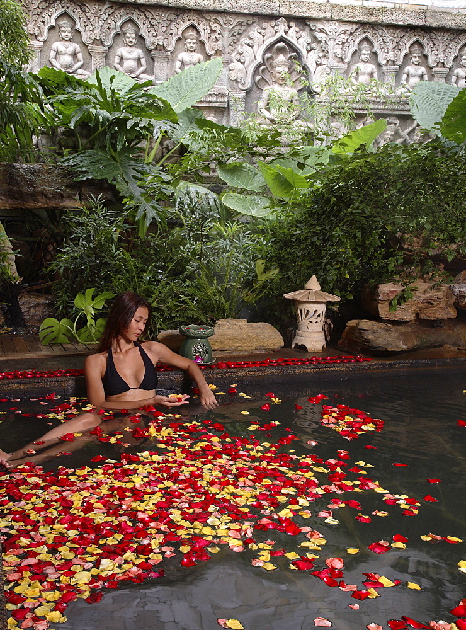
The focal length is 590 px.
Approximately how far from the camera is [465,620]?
207 cm

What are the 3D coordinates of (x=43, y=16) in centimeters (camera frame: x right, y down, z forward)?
(-316, -496, 977)

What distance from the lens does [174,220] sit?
8688mm

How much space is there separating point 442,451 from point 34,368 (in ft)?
11.2

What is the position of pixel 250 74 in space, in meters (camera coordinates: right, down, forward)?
(0.32, -4.31, 10.54)

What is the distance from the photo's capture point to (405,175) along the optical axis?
6406mm

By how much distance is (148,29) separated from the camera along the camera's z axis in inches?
402

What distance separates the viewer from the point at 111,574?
7.47ft

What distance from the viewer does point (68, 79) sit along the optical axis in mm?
7734

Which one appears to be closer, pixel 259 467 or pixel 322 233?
pixel 259 467

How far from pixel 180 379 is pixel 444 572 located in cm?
306

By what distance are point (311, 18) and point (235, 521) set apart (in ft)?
33.6

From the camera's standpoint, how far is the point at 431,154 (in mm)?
6312

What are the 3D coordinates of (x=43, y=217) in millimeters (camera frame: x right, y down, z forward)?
(-2734, -1415, 8492)

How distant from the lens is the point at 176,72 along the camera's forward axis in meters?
10.2

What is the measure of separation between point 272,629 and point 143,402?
99.1 inches

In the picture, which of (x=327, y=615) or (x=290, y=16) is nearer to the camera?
(x=327, y=615)

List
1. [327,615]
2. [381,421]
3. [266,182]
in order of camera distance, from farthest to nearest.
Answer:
[266,182] > [381,421] > [327,615]

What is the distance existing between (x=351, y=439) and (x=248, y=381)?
148cm

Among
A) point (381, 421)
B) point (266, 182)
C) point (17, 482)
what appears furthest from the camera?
point (266, 182)

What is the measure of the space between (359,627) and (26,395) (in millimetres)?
3345

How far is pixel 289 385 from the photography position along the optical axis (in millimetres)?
5402

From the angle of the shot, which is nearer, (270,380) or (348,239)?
(270,380)
